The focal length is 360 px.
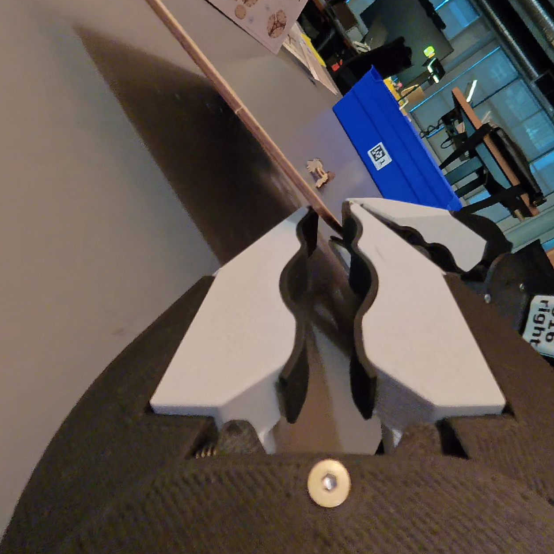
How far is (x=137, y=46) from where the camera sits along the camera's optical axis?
0.228 meters

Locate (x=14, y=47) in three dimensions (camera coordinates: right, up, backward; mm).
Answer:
(-106, 96, -157)

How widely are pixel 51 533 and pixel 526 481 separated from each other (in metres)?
0.068

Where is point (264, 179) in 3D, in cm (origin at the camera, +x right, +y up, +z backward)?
(-0.7, 7.8, -27.6)

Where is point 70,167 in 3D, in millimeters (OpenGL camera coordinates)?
(-79, 44, -151)

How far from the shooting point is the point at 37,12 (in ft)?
0.577

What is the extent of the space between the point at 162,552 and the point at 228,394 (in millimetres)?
24

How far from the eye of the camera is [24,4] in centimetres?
17.3

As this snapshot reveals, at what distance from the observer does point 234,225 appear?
0.217m

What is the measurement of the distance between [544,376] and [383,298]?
1.42 inches

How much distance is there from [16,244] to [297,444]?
0.440ft

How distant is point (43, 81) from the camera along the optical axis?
0.526 ft

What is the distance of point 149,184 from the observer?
0.179 m

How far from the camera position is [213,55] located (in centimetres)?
31.5

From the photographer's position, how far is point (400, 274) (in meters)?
0.091

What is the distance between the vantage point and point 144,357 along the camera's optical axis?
8.0cm
